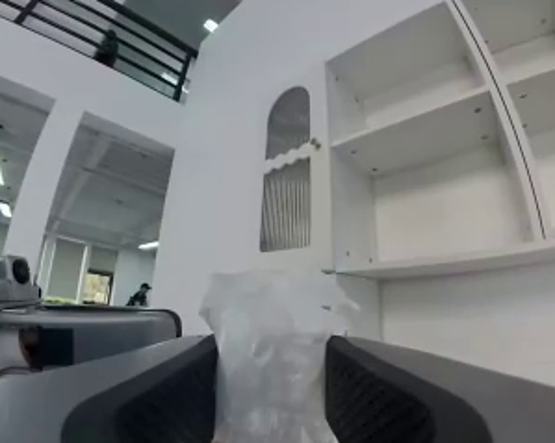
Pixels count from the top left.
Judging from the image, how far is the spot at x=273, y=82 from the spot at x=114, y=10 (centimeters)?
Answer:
214 cm
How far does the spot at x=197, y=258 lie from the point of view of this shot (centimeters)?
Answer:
152 cm
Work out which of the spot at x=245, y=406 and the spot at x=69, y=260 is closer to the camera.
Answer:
the spot at x=245, y=406
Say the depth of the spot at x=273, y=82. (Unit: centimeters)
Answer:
141 cm
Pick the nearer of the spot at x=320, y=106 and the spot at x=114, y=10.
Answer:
the spot at x=320, y=106
